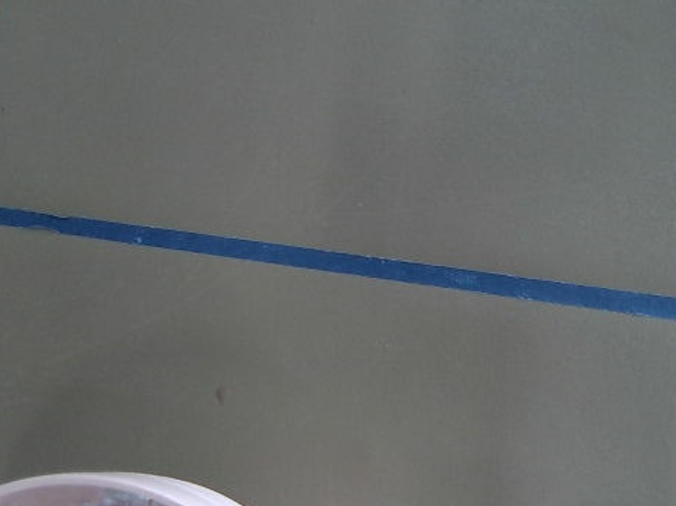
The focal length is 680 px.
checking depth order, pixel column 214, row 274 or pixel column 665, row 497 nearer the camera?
Pixel column 665, row 497.
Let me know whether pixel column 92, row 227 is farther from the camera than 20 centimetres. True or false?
True.
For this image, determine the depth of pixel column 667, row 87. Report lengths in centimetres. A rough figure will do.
30 centimetres.
